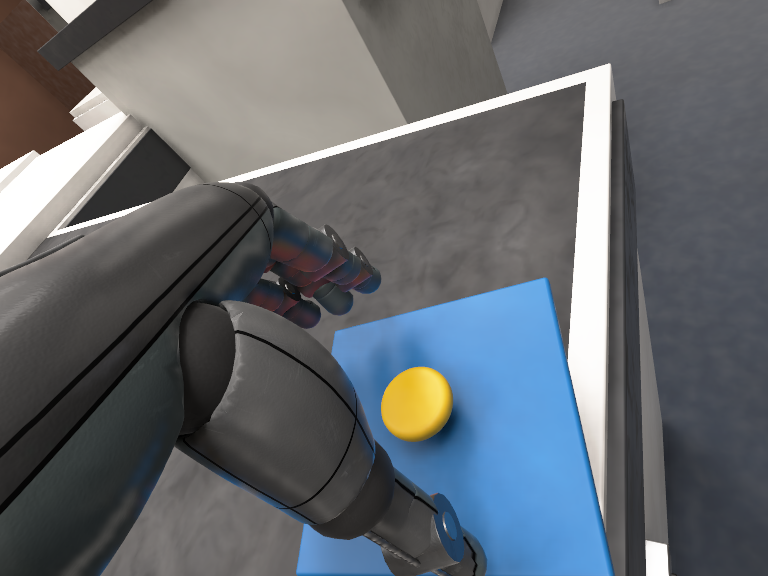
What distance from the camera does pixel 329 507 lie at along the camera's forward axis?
0.335 ft

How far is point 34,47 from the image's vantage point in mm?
4214

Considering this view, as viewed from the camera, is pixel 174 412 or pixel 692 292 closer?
pixel 174 412

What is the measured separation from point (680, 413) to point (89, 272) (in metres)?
1.29

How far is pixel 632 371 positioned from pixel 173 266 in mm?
314

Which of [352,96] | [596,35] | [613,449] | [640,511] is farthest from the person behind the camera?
[596,35]

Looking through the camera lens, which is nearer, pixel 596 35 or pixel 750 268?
pixel 750 268

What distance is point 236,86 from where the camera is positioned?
1.13m

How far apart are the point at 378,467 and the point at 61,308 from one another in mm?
80

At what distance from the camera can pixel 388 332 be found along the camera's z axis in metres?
0.26

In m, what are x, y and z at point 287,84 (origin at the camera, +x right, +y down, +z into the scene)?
(-0.238, -0.501, 1.086)

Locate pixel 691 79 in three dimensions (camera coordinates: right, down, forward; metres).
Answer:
(1.178, -0.799, 1.689)

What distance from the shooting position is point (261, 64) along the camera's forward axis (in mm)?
1060

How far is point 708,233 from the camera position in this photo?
4.247ft

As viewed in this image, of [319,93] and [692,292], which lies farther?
[692,292]

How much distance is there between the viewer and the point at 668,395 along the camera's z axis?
1097 mm

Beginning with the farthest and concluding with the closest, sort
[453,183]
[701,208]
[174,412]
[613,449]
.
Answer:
1. [701,208]
2. [453,183]
3. [613,449]
4. [174,412]

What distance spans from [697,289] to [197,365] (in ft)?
4.75

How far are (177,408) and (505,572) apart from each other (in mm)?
148

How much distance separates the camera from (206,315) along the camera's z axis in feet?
0.28

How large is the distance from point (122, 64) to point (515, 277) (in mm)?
1301

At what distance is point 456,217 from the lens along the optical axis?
414mm

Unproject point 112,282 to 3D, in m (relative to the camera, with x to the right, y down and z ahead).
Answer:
(-0.046, -0.001, 0.075)
